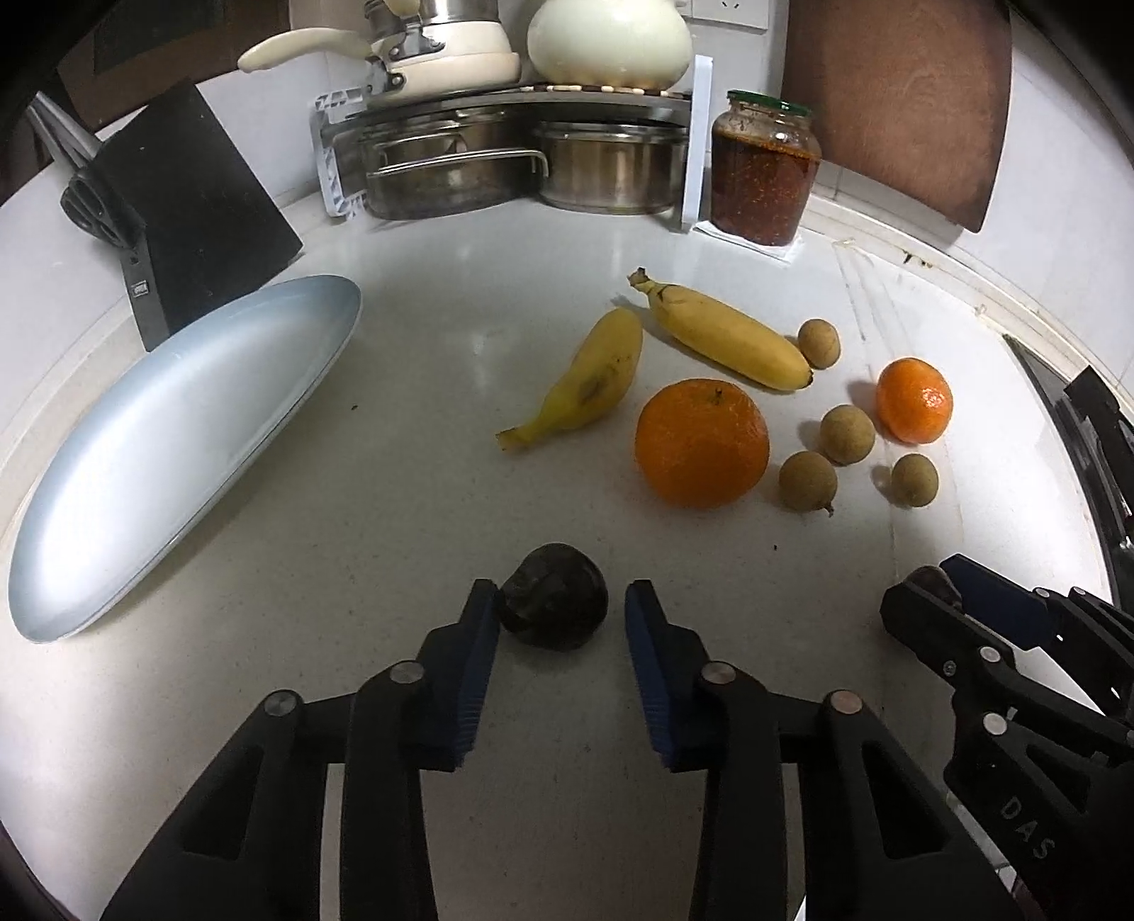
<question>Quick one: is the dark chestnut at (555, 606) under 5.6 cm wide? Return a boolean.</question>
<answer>True</answer>
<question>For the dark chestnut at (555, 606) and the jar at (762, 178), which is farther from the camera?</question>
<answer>The jar.</answer>
